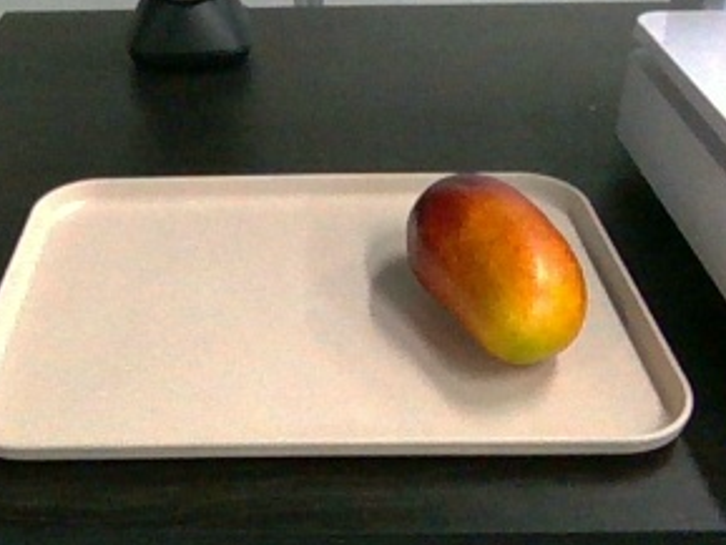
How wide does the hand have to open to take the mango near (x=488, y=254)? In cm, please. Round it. It measures about 6 centimetres.
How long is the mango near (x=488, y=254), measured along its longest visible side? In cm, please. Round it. About 10 centimetres, I think.
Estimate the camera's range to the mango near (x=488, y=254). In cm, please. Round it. Roughly 44 centimetres from the viewpoint.
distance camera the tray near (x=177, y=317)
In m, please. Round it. The tray near (x=177, y=317) sits about 0.49 metres away.
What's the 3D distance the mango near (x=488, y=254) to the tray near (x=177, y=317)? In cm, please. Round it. Just about 15 centimetres.
